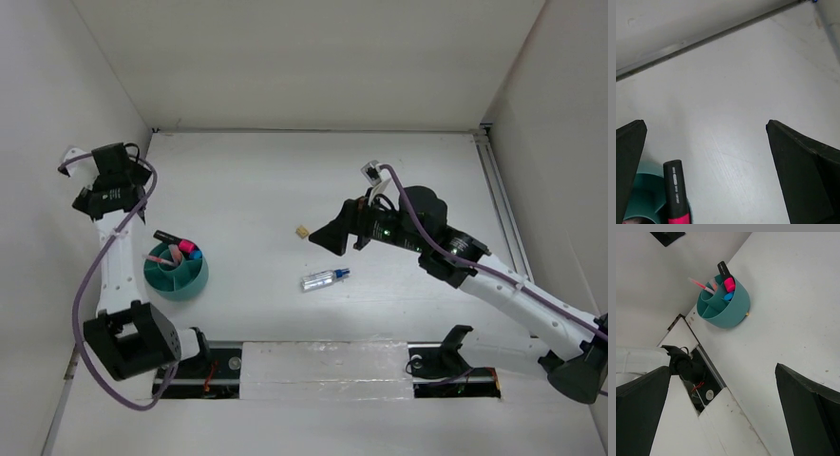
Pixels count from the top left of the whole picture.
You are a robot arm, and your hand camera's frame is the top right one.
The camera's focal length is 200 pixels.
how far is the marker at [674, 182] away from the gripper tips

143 millimetres

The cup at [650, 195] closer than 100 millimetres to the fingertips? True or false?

false

